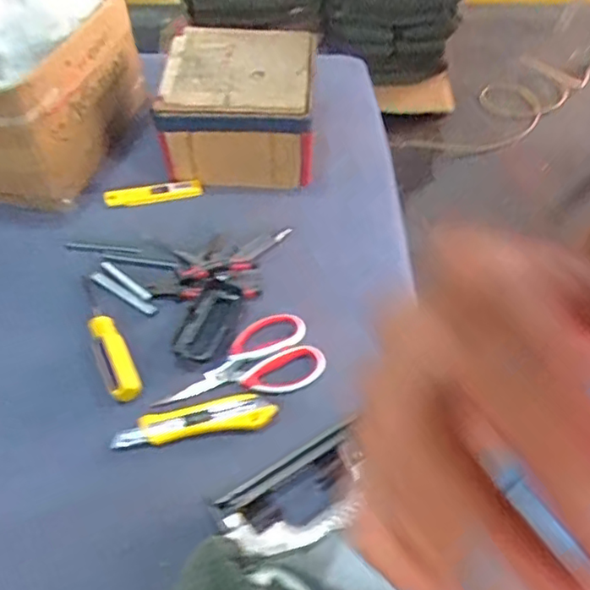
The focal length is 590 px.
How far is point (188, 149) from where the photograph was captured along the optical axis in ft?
2.625

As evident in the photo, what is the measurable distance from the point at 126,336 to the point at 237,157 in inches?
12.00

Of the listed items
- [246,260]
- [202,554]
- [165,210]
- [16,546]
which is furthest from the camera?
[165,210]

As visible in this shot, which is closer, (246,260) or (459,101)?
(246,260)

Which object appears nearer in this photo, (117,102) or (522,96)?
(117,102)

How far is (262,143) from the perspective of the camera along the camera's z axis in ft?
2.658

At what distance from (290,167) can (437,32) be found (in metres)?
1.243

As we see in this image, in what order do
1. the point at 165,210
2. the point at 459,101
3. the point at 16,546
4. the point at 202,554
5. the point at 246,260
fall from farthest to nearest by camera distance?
the point at 459,101, the point at 165,210, the point at 246,260, the point at 16,546, the point at 202,554

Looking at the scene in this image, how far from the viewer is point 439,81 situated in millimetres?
2072

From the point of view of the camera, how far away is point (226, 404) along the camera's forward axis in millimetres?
637

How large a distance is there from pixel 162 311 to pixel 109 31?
399 mm

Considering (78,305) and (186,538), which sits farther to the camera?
(78,305)

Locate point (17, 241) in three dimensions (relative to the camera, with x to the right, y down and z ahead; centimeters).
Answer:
(-39.0, -7.5, 82.6)

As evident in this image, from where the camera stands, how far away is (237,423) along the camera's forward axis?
62.4 cm

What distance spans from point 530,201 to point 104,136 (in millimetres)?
1665

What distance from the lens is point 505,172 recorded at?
2124 mm

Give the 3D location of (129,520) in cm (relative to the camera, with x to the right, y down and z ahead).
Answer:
(-16.3, 22.3, 58.2)

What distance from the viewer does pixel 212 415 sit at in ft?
2.067

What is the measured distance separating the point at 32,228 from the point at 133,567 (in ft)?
1.628

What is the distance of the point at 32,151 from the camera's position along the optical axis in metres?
0.790

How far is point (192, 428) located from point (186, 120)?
1.307 feet

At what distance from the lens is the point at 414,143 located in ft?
6.518

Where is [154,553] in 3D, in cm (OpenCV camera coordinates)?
(-13.7, 25.1, 57.1)
